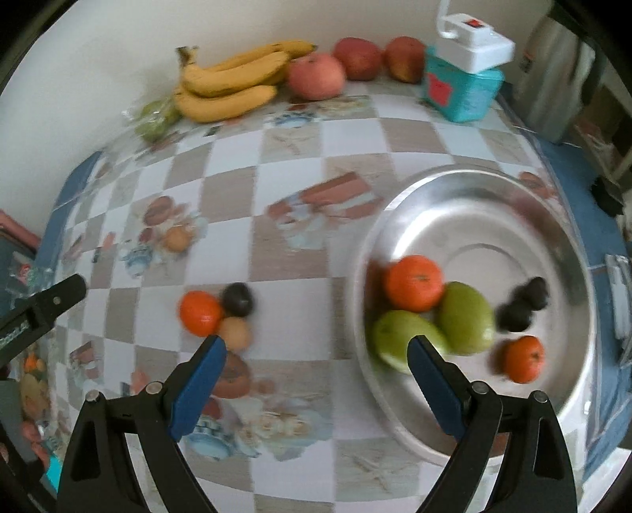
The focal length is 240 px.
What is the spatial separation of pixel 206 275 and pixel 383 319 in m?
0.150

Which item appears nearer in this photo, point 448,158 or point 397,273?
point 397,273

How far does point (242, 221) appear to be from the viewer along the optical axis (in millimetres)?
207

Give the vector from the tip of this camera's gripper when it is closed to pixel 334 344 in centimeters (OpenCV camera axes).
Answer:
(1.3, 1.5, 3.5)

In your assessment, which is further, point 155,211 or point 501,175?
point 155,211

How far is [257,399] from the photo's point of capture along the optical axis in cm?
15.8

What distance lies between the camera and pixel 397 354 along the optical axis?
0.421 ft

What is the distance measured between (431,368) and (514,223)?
0.177 metres

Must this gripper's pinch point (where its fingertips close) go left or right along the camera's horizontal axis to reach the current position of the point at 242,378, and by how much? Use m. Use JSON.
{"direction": "left", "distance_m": 0.056}

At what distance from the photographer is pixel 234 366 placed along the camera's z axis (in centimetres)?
16.8

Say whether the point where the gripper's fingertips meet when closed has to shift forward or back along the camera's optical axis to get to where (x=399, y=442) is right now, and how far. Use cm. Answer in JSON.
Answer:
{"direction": "back", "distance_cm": 2.1}

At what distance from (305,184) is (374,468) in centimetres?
23.9

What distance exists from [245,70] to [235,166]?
14.2 cm

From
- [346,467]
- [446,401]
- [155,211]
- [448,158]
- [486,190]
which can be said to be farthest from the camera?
[155,211]

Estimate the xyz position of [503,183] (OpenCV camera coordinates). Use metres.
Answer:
(0.163, -0.076, 0.152)

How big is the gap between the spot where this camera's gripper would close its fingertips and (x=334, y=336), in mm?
40

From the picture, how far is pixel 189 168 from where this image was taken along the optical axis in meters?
0.244

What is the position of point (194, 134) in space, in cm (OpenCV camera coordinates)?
(-16.7, -19.1, 26.9)

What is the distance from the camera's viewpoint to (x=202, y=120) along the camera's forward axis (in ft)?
0.866

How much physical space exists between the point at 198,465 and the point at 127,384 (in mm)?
110

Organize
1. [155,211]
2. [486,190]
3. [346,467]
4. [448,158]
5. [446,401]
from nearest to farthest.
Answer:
[446,401], [346,467], [486,190], [448,158], [155,211]

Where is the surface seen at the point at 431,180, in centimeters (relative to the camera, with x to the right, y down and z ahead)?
(8.8, -6.9, 15.9)

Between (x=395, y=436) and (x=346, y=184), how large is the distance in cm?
19.5

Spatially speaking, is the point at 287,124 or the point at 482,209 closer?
the point at 482,209

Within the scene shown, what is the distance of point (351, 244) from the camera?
18.5 cm

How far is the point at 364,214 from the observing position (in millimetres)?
191

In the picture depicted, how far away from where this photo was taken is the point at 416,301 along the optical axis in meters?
0.138
